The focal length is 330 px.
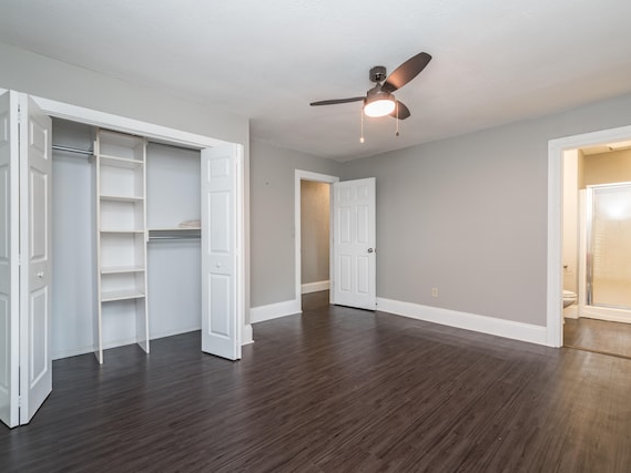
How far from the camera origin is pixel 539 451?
195 centimetres

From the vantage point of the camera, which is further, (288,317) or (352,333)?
(288,317)

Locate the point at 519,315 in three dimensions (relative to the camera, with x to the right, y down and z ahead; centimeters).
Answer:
(248, 96, 397)

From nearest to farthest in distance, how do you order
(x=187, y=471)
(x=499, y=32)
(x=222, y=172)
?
(x=187, y=471) → (x=499, y=32) → (x=222, y=172)

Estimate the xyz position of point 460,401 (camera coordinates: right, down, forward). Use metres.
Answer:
(1.12, 1.28, 2.53)

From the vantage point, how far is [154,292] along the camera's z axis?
402cm

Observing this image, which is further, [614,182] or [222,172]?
[614,182]

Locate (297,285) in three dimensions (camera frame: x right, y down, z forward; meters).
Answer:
(-0.30, 0.81, 5.44)

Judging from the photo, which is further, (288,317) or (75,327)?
(288,317)

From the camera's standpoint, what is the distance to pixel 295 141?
4856 mm

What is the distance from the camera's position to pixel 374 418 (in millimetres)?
2312

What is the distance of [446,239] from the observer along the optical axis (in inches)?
185

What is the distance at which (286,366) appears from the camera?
127 inches

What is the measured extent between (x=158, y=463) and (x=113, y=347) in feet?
7.68

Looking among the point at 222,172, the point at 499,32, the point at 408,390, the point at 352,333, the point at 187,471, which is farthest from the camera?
the point at 352,333

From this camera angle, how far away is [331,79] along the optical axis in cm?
288

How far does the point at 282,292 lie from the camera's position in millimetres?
5231

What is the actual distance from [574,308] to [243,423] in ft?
17.5

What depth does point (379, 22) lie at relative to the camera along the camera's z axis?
212 centimetres

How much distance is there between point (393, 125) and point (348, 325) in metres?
2.76

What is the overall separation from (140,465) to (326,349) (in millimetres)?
2153

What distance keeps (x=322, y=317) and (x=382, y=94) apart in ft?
11.6

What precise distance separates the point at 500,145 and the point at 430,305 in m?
2.37
